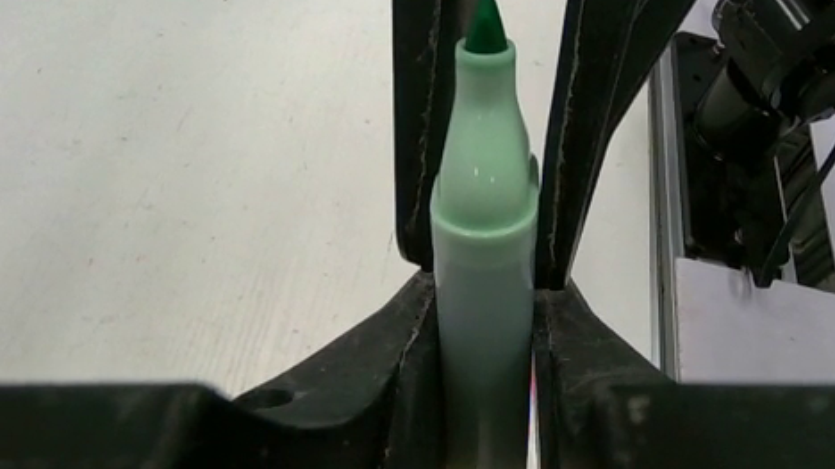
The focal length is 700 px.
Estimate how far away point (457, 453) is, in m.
0.127
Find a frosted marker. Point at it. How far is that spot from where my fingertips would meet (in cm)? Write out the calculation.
Where the fingertips would meet: at (496, 272), depth: about 14.9 cm
Frosted marker: at (486, 191), depth: about 9.8 cm
Ahead = object depth - fingertip depth = 9.8 - 14.9 = -5.1 cm
Right of the fingertips: about 0.0 cm
Down from the fingertips: about -1.7 cm
Distance = sqrt(ahead^2 + right^2 + down^2) = sqrt((-5.1)^2 + 0.0^2 + (-1.7)^2) = 5.4 cm
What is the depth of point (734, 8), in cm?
40.4
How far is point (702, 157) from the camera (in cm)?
47.7
